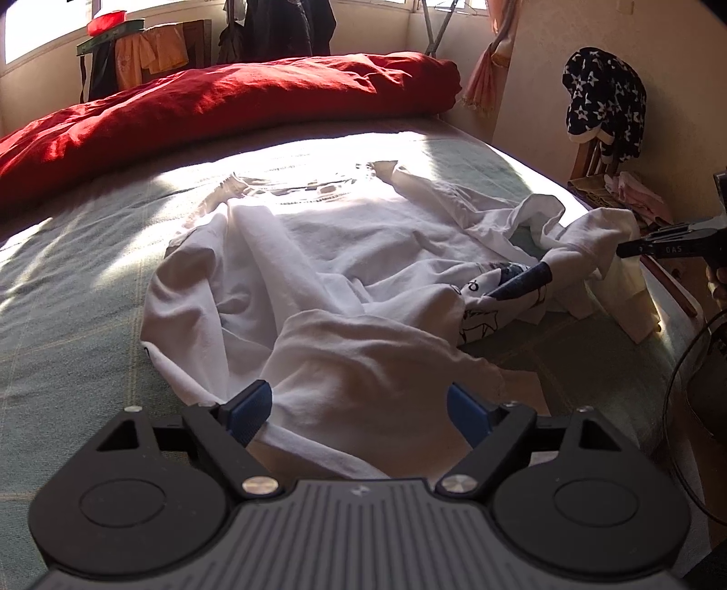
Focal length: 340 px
Which is farther out, the spot at pixel 114,101 or the spot at pixel 430,193?
Answer: spot at pixel 114,101
Looking at this photo, what's the depth of the spot at pixel 450,195? Answer in cm. Just the number.
Answer: 39.0
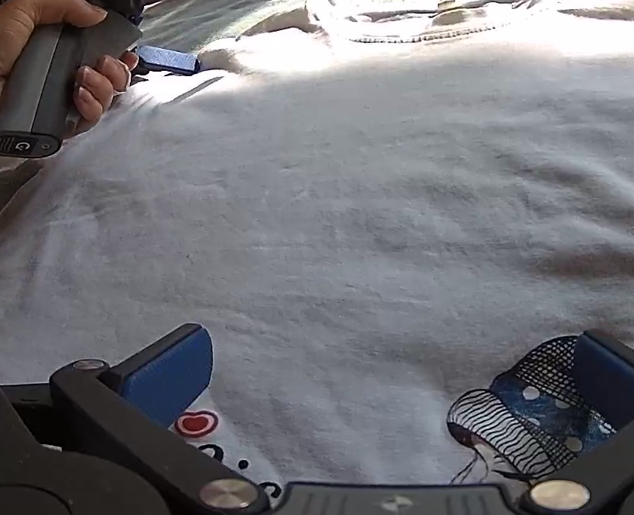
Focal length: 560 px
Which is farther out, the spot at pixel 293,47 or the spot at pixel 374,369?
Answer: spot at pixel 293,47
Looking at this photo, what's the depth of the spot at pixel 607,71? Answer in cm. Just the number.
Answer: 22.3
